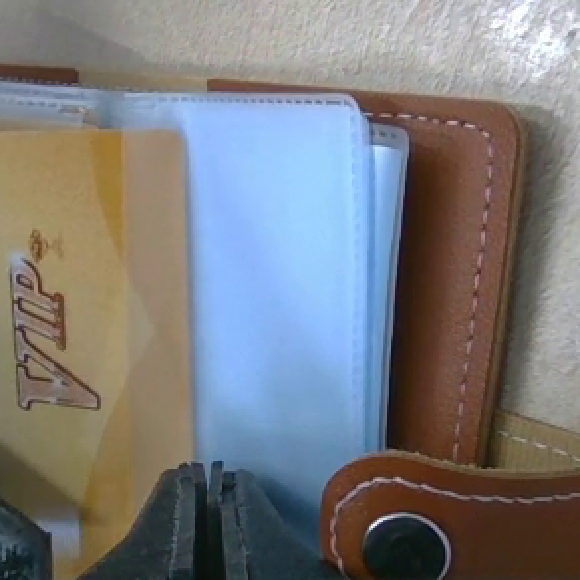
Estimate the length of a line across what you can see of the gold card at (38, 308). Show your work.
Actual span ≈ 6.2 cm
Opposite edges: (32, 134), (47, 529)
Span in pixels = √((47 − 32)² + (529 − 134)²) = 395 px
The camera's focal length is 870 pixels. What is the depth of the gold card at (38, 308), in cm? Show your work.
Distance from the camera = focal length × actual span ÷ span in pixels = 870 × 6.2 ÷ 395 = 13.7 cm
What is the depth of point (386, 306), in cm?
11.8
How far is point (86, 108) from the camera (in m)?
0.15
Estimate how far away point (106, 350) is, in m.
0.13
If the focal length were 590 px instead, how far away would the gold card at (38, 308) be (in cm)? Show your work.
Distance from the camera = focal length × actual span ÷ span in pixels = 590 × 6.2 ÷ 395 = 9.3 cm
